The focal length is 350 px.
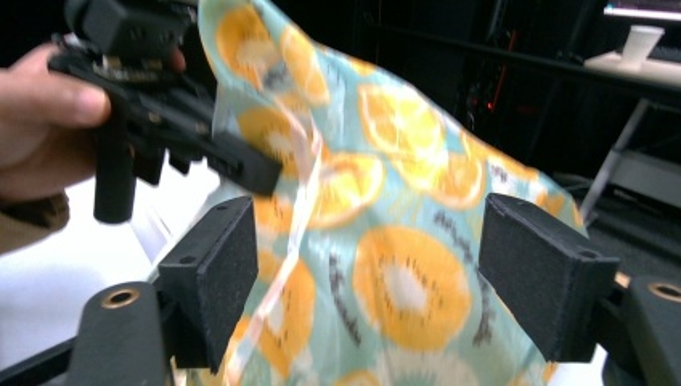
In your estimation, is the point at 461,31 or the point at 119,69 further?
the point at 461,31

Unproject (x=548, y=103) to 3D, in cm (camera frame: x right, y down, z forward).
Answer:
(85.8, -36.6, 142.6)

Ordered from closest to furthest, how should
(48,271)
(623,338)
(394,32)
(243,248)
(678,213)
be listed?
1. (623,338)
2. (243,248)
3. (48,271)
4. (394,32)
5. (678,213)

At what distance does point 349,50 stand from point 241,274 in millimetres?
1540

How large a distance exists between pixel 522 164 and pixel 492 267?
1749mm

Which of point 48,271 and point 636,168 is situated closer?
point 48,271

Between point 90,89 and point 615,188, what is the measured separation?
2.183 m

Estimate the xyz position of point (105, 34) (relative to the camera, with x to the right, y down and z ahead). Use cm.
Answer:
(-11.8, -8.0, 17.5)

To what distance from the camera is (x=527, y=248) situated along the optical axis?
0.080 metres

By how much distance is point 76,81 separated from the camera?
0.564ft

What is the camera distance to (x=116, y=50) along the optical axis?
0.181m

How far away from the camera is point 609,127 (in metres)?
1.720

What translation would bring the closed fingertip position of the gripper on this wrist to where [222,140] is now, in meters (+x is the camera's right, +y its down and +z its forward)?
(-0.069, -0.033, 0.068)

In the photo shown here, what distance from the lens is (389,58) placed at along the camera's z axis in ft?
4.892

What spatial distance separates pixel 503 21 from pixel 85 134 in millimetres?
2056

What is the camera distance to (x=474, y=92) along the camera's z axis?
1885 mm

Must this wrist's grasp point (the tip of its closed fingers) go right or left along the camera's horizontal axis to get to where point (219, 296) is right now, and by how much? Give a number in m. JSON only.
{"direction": "left", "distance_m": 0.033}

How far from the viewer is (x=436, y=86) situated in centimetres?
157.8

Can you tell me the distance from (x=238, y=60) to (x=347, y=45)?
1.433m

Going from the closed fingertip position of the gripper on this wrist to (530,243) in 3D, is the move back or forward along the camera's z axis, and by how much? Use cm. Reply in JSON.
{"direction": "back", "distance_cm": 3.4}

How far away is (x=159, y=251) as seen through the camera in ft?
1.276

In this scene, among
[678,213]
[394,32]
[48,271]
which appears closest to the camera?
[48,271]

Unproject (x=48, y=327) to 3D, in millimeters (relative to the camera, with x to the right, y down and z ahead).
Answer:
(-255, 118, 304)

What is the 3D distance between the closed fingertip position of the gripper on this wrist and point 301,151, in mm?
70

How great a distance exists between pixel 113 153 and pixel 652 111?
184.7cm

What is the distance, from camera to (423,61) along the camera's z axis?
5.060ft

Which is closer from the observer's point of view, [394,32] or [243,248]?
[243,248]
